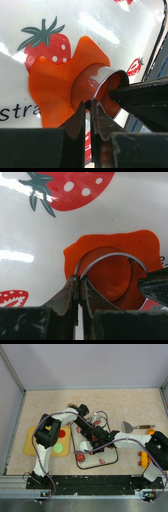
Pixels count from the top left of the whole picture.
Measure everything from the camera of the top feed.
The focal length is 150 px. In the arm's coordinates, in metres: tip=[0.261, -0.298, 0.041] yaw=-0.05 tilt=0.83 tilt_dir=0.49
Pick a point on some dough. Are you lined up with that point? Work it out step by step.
Dough: at (51, 91)
Going straight down, the gripper lands at: (79, 96)
Offset right in the image ~ -0.027 m
Offset up in the image ~ 0.014 m
Image right, in the arm's axes = (cos(yaw), sin(yaw)) = (cos(-0.05), sin(-0.05)) = (0.999, -0.050)
Image up, in the arm's axes = (-sin(yaw), cos(yaw)) = (0.050, 0.999)
Move = offset right * image right + offset up * image up = -0.027 * (0.999, -0.050) + 0.014 * (0.050, 0.999) = (-0.026, 0.015) m
Target = tip + move = (0.261, -0.298) + (-0.026, 0.015) = (0.235, -0.283) m
Length of the move = sqrt((-0.026)**2 + 0.015**2) = 0.030 m
Lined up (within 0.02 m)? 0.030 >= 0.02, so no
